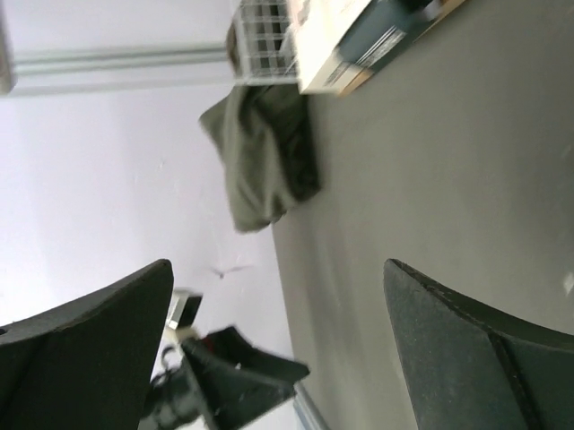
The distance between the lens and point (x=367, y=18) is 0.16 m.
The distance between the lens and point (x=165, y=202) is 0.73 m.
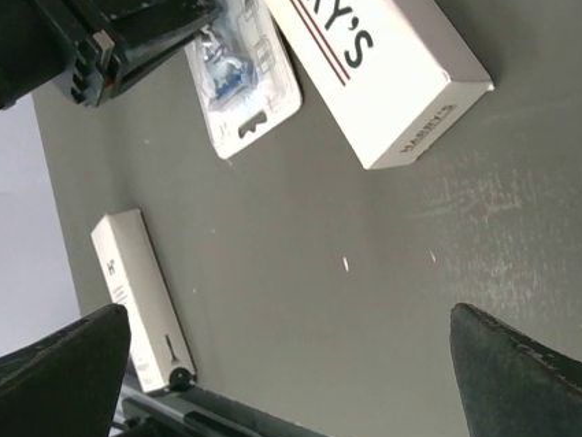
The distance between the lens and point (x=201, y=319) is 0.46 m.
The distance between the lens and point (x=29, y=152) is 0.79 m.
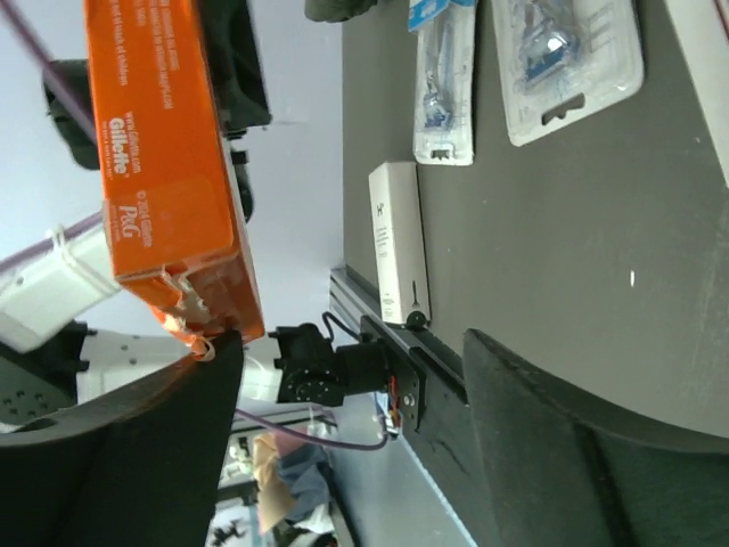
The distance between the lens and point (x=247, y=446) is 1.34 m.
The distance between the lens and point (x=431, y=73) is 0.39 m.
